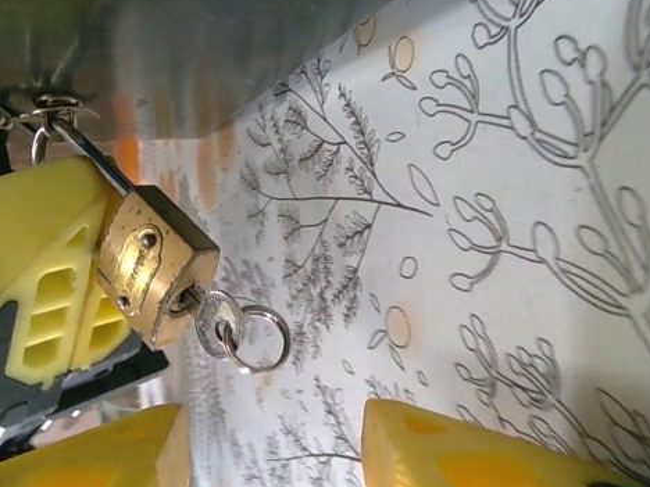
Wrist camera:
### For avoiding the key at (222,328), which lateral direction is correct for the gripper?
right

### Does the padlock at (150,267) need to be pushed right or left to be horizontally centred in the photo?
right

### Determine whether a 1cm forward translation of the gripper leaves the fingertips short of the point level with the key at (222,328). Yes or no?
yes

